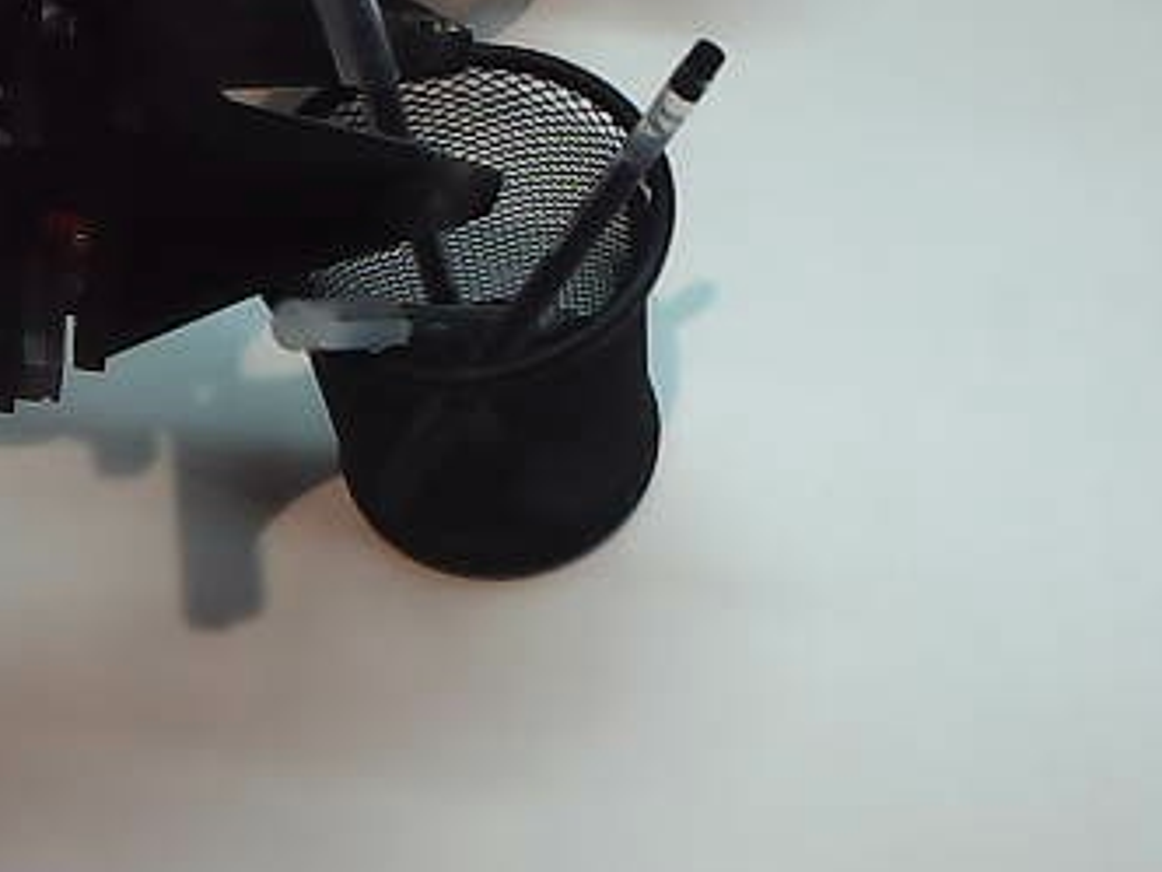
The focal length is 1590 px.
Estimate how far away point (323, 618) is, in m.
0.397
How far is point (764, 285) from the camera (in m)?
0.443
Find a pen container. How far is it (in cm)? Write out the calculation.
Pixel: (484, 460)
Edges: (472, 576), (510, 52)
Size in the image = sqrt((510 - 472)^2 + (576 - 52)^2) = 525 px
Physical size ≈ 13.0 cm
Distance = focal length * physical size / size in the image = 1590 * 13.0 / 525 = 39.4 cm
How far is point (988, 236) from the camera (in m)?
0.452
